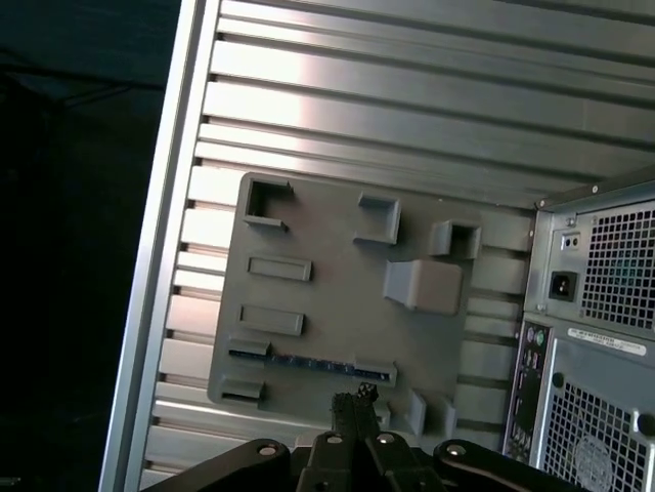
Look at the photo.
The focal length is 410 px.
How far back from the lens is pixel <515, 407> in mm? 345
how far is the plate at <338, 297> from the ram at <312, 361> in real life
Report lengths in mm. 59
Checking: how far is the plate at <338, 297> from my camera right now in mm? 361
